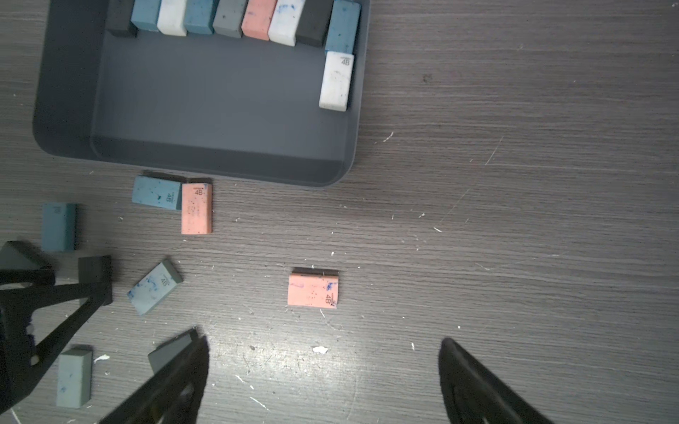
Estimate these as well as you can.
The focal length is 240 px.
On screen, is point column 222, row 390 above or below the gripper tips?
below

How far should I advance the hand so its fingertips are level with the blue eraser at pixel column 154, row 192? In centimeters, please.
14.2

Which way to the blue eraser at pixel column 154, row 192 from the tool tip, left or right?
left

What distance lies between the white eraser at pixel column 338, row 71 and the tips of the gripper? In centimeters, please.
20.3

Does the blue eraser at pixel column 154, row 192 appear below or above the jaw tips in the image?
above

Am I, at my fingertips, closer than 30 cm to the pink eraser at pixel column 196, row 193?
yep

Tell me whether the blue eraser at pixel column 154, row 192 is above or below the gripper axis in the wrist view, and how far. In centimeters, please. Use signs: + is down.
-0.5

